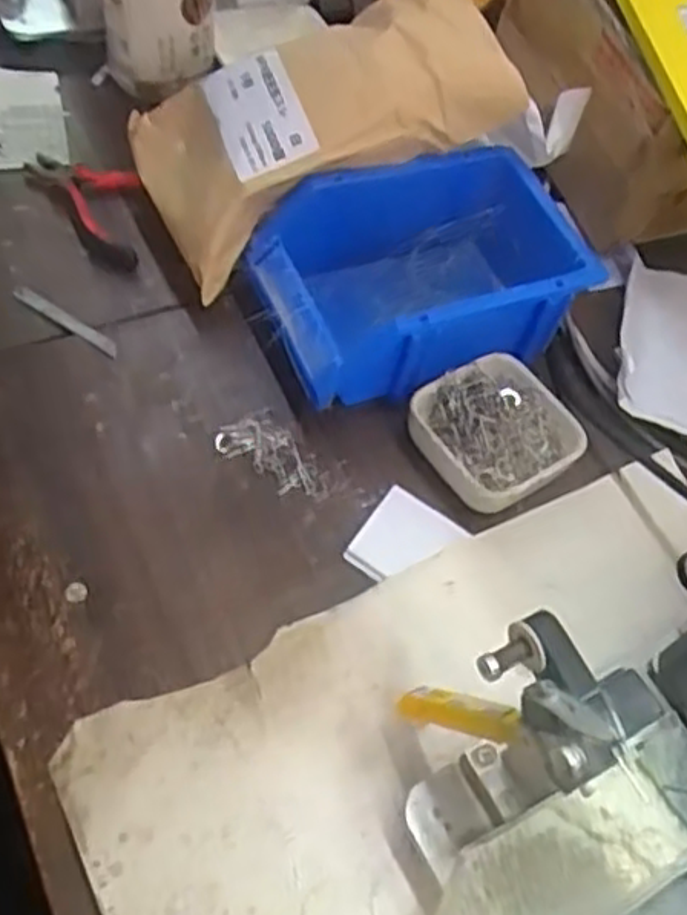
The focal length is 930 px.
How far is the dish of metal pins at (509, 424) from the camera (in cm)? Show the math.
Endpoints: (443, 374), (538, 491)
Real size: about 8.6 cm
Size in the image = sqrt((538 - 443)^2 + (491 - 374)^2) = 151 px
Distance = focal length * real size / size in the image = 930 * 8.6 / 151 = 53.0 cm
